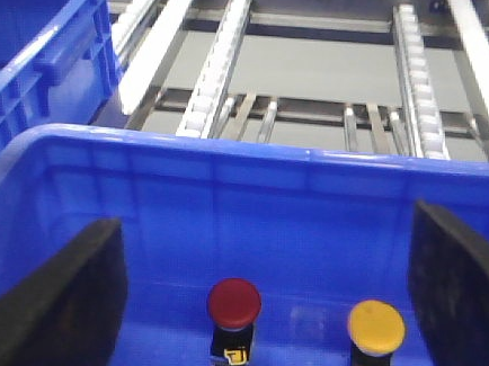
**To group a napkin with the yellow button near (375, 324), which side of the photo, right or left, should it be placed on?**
right

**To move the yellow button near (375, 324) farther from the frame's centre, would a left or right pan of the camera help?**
left

